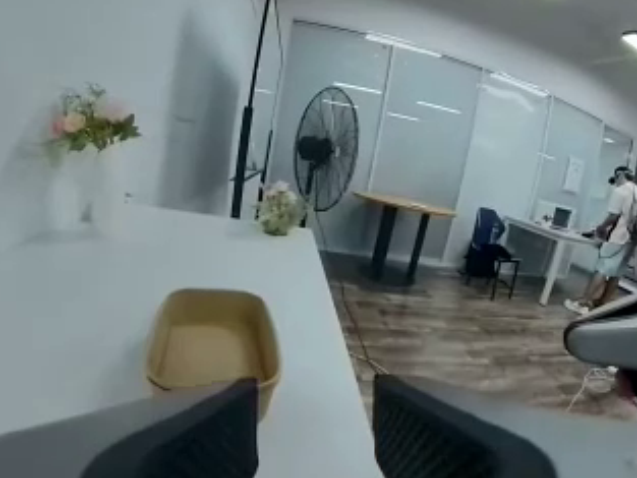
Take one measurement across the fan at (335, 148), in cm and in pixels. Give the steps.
Real size ≈ 39.0 cm
Endpoints: (296, 148), (357, 148)
Size in pixels = 357 − 296 = 61 px
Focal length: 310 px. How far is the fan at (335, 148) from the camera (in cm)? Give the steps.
Depth = focal length × real size ÷ size in pixels = 310 × 39.0 ÷ 61 = 198.2 cm
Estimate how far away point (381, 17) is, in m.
2.868
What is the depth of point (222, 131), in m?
1.993
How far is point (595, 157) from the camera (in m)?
3.459
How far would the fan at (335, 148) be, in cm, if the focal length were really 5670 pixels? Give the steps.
Depth = focal length × real size ÷ size in pixels = 5670 × 39.0 ÷ 61 = 3625.1 cm
